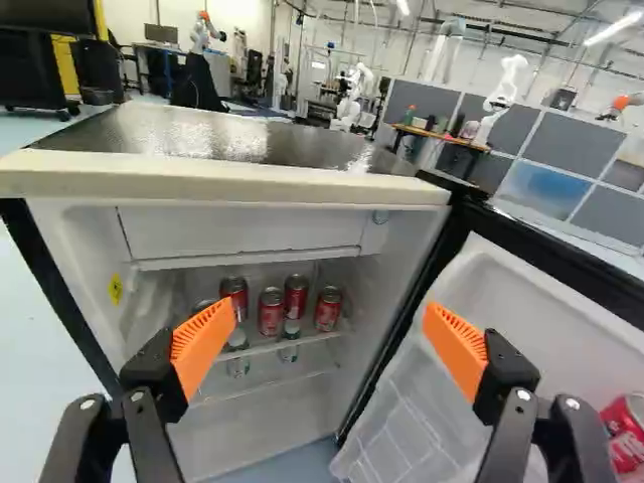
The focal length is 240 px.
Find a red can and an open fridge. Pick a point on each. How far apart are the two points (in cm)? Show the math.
Red can: at (270, 312), depth ≈ 49.3 cm
Open fridge: at (243, 223), depth ≈ 32.6 cm
Gap across the image ≈ 16.2 cm
Depth gap = 49.3 − 32.6 = 16.7 cm
Straight-line distance = √(gap across the image² + depth gap²) = √(16.2² + 16.7²) = 23.3 cm
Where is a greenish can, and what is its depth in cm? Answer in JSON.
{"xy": [238, 368], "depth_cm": 60.4}
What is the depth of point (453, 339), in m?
0.140
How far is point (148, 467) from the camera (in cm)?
7.6
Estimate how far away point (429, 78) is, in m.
3.250
